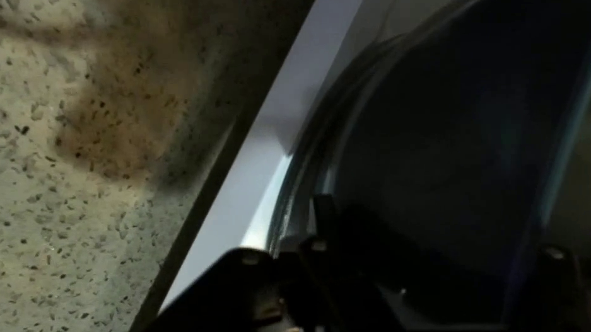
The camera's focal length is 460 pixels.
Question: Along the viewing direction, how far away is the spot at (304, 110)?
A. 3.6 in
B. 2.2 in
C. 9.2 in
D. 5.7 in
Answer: C.

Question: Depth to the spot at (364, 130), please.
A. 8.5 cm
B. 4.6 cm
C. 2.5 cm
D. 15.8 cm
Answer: D.

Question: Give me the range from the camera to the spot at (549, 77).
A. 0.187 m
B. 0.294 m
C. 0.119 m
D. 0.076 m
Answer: C.

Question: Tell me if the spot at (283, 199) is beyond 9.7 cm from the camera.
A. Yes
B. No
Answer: A.

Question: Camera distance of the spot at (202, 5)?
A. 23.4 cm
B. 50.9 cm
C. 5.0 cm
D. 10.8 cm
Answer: A.

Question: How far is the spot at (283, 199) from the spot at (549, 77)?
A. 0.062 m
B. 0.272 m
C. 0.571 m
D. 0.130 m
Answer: D.

